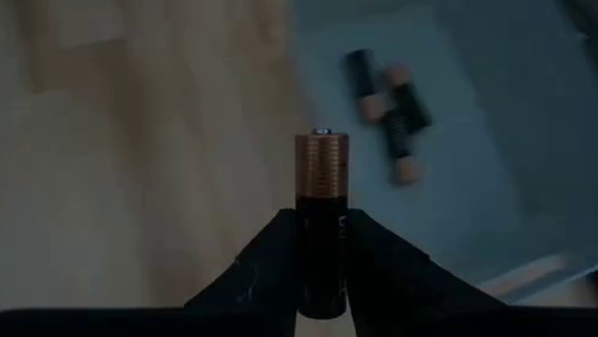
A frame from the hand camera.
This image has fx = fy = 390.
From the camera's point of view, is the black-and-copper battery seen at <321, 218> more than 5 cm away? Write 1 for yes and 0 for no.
1

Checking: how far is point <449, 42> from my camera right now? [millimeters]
281 mm.

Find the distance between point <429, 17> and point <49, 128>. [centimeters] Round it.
26 cm.

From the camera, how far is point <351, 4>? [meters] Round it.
0.25 m.

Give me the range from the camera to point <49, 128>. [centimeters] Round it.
23 cm.

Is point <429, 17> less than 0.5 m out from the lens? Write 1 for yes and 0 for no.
1

